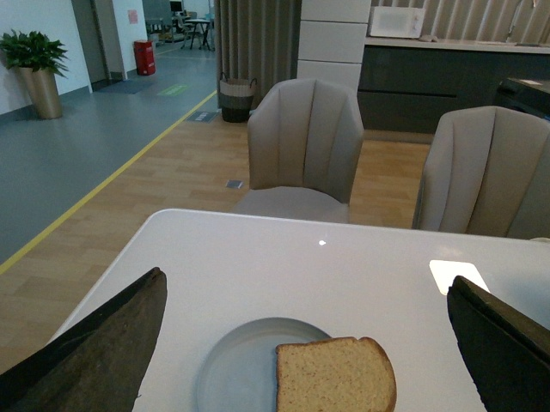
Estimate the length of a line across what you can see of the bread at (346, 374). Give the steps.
True size: about 14.0 cm
Endpoints: (277, 374), (394, 374)
Apparent size = 394 - 277 = 117 px
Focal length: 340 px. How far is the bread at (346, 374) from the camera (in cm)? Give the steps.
Depth = focal length * true size / apparent size = 340 * 14.0 / 117 = 40.7 cm
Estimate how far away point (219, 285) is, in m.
0.610
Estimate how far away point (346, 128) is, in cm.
119.5
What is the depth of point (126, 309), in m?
0.078
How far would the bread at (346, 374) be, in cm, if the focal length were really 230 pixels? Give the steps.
Depth = focal length * true size / apparent size = 230 * 14.0 / 117 = 27.5 cm
